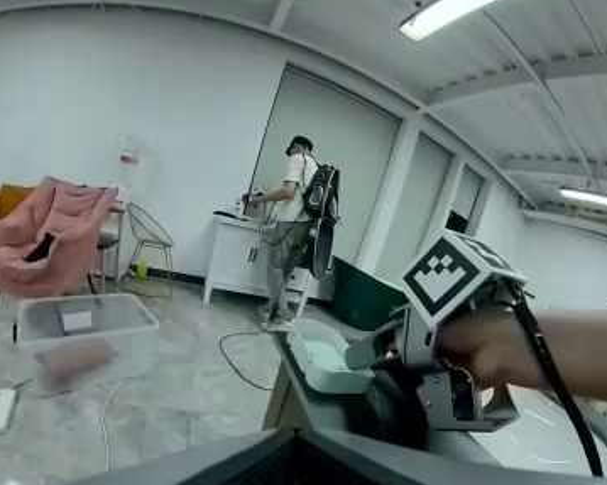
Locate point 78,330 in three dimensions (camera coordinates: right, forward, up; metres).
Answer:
(-1.220, 1.041, -0.407)

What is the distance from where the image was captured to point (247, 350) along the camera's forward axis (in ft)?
5.224

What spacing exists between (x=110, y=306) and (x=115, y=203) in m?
1.185

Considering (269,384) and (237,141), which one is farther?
(237,141)

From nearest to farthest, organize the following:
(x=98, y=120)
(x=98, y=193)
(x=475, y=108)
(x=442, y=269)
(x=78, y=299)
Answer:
(x=442, y=269)
(x=78, y=299)
(x=98, y=193)
(x=98, y=120)
(x=475, y=108)

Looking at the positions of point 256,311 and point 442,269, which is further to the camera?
point 256,311

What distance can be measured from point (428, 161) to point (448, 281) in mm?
3918

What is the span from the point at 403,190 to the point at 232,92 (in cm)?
239.3

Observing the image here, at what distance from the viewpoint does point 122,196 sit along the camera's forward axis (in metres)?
2.062

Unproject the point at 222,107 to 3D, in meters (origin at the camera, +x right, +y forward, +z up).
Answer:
(-0.790, 2.486, 1.393)

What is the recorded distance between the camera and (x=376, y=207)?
331.2 cm

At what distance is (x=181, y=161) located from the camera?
2408 millimetres

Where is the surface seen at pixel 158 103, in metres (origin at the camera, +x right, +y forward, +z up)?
(-1.369, 2.251, 1.415)

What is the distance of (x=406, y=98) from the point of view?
312.9cm

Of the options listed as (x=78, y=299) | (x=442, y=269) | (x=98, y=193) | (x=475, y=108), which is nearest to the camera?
(x=442, y=269)

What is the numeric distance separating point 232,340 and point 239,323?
299 millimetres

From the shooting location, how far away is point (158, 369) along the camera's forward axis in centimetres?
112.9

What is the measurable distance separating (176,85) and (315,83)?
1476 millimetres

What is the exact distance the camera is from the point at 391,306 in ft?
8.138

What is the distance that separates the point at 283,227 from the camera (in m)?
2.027

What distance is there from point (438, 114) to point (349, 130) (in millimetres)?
1189

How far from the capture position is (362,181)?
10.554ft
